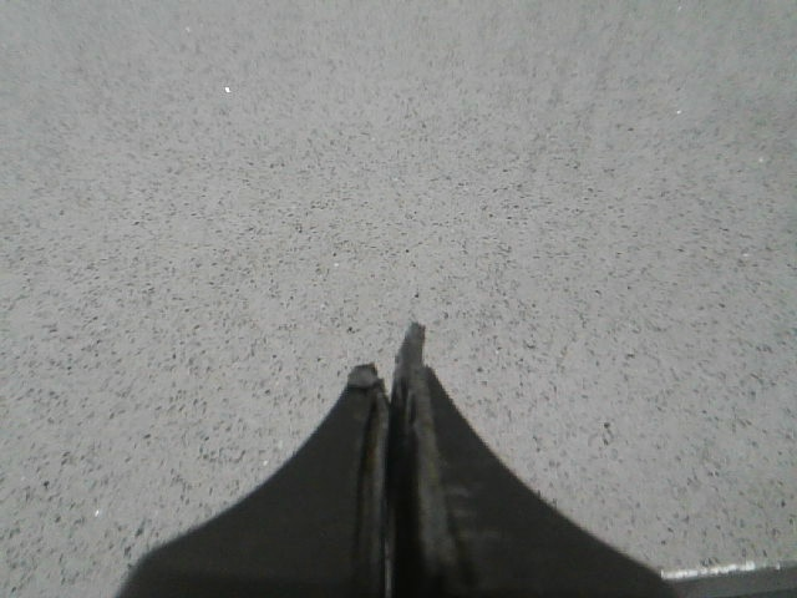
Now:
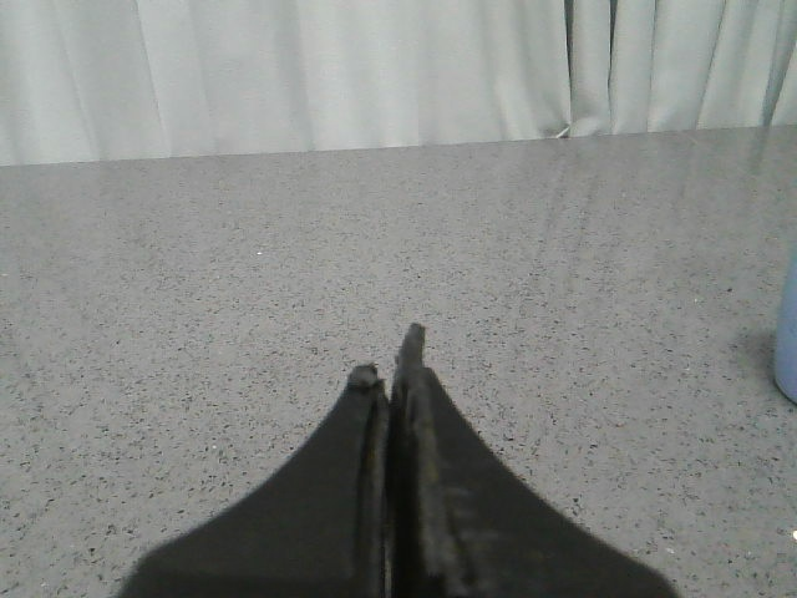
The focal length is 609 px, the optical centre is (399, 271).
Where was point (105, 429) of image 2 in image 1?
[56, 327]
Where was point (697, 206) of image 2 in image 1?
[767, 29]
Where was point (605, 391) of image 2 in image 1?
[646, 284]
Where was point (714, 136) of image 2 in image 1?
out of view
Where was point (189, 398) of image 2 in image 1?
[154, 288]
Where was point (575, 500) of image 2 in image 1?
[607, 424]
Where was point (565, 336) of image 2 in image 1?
[601, 210]
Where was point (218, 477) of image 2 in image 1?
[191, 392]
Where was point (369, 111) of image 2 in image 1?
out of view
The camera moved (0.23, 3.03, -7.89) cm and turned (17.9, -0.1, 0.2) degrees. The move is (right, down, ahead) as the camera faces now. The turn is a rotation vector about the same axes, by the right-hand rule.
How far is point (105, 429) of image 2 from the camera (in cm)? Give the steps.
Same point in image 1: (56, 327)
Lens distortion: small
With the camera's turn undone = (56, 327) rotated by (-17.9, 0.1, -0.2) degrees = (29, 533)
Shift in y = 533 - 429 = 104 px
Pixels from centre = 533 - 271 = 262 px
Depth = (focal length * move down - pixels from centre * move ahead) / shift = (609 * 3.03 - 262 * (-7.89)) / 104 = (1845.27 - (-2067.18)) / 104 = 3912.45 / 104 = 37.6 cm
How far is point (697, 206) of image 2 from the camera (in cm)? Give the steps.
Same point in image 1: (767, 29)
Lens distortion: small
With the camera's turn undone = (767, 29) rotated by (-17.9, 0.1, -0.2) degrees = (743, 230)
Shift in x = 743 - 697 = 46 px
Pixels from centre = 743 - 399 = 344 px
Depth = (focal length * move right - pixels from centre * move ahead) / shift = (609 * 0.23 - 344 * (-7.89)) / 46 = (140.07 - (-2714.16)) / 46 = 2854.23 / 46 = 62.0 cm
